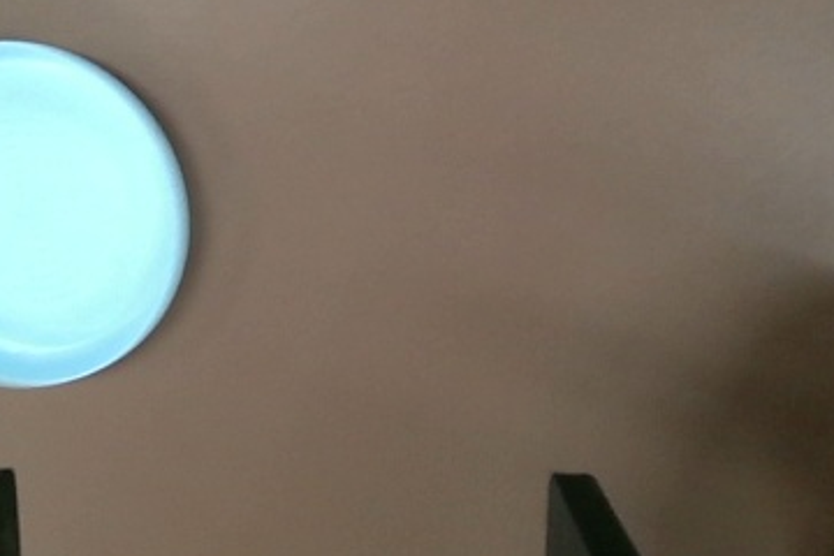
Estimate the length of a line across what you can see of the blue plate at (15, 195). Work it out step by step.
Physical size: about 18.6 cm
Edge pixels: (16, 42), (16, 385)
Size in the image = 385 - 42 = 343 px
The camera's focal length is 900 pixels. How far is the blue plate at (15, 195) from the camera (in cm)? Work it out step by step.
Distance from the camera = focal length * physical size / size in the image = 900 * 18.6 / 343 = 48.8 cm
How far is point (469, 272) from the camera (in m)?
0.468
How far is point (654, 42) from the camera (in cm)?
43.9
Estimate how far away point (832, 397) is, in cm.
45.8
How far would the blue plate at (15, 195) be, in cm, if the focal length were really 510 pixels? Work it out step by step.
Distance from the camera = focal length * physical size / size in the image = 510 * 18.6 / 343 = 27.7 cm
